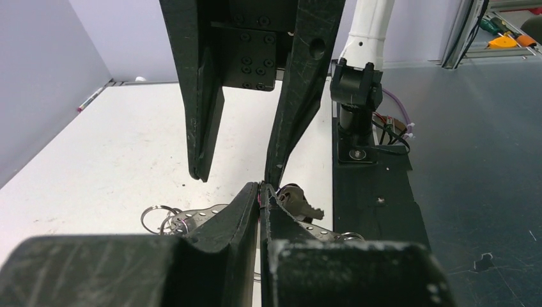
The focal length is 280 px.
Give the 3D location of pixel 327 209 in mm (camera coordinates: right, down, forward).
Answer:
(95, 86, 452)

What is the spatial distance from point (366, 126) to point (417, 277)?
53.9 cm

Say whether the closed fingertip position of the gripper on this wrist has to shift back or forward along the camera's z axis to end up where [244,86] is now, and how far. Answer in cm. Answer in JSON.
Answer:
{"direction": "forward", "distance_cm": 4.8}

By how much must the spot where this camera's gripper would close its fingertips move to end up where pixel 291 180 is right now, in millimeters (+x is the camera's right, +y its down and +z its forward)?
(46, 25, 358)

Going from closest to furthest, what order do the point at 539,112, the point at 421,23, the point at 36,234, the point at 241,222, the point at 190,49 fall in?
the point at 241,222, the point at 190,49, the point at 36,234, the point at 539,112, the point at 421,23

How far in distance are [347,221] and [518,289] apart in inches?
8.49

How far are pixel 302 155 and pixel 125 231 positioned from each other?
1.145 ft

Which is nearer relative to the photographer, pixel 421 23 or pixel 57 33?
pixel 421 23

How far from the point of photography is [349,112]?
0.52 meters

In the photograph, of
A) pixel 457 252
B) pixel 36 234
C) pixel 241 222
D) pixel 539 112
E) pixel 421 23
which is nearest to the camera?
pixel 241 222

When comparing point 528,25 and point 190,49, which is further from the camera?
point 528,25

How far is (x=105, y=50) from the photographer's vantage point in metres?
0.89

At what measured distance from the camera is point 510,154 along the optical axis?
48.4 cm

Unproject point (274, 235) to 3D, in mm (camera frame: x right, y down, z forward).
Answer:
(1, 23, 79)

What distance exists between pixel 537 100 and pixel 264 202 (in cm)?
74.4

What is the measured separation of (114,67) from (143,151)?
48.2 cm

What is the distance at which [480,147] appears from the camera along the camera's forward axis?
504 millimetres

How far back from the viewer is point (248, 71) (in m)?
0.19

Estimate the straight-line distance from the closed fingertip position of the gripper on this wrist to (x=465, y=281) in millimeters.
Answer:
353

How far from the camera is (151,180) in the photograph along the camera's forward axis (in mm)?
555

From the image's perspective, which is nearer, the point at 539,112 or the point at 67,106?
the point at 539,112

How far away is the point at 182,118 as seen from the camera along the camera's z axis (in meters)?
0.70

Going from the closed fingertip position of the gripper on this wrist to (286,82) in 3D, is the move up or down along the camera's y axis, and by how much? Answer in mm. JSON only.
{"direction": "up", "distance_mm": 56}

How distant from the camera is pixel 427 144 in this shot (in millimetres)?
527

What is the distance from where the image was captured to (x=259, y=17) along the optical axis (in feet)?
0.51

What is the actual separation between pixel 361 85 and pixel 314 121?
180 millimetres

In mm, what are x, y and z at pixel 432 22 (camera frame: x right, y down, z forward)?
(404, -334, 678)
